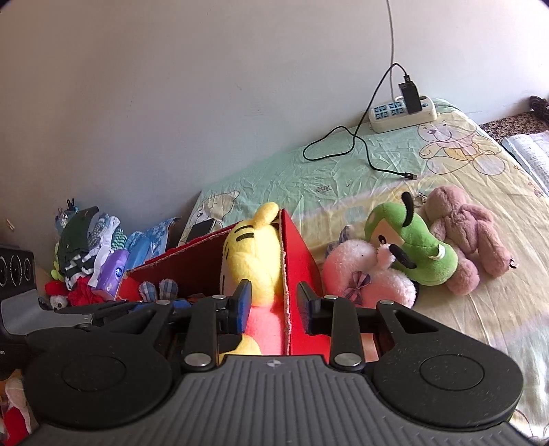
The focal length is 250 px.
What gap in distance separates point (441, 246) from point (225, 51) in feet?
1.962

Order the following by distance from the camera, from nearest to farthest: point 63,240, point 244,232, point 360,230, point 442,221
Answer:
point 244,232
point 442,221
point 360,230
point 63,240

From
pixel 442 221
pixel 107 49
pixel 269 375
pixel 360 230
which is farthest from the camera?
pixel 107 49

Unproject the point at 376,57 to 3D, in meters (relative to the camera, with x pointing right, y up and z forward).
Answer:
(0.247, 0.405, 0.495)

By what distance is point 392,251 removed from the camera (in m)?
0.240

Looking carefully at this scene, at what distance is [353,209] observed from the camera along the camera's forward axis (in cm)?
42.5

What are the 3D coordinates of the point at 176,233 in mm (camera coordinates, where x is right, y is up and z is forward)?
(-319, -35, 781)

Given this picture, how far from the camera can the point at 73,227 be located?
0.672 metres

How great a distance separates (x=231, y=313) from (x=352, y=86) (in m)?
0.631

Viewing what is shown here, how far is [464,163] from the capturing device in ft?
1.183

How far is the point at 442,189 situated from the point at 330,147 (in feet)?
1.176

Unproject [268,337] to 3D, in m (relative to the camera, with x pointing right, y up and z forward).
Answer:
(-0.005, -0.086, 0.179)

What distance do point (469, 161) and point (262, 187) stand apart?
46.8cm

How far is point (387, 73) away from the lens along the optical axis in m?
0.519

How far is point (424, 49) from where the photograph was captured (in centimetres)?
45.5

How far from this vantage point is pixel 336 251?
0.289 meters

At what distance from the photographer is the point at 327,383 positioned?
4.7cm

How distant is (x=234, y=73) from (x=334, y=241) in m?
0.470

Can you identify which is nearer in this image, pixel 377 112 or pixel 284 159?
pixel 377 112

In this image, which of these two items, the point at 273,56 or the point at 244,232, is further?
the point at 273,56

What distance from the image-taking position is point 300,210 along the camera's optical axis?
0.489m

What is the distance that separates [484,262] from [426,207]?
115 mm

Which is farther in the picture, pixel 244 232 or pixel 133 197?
pixel 133 197
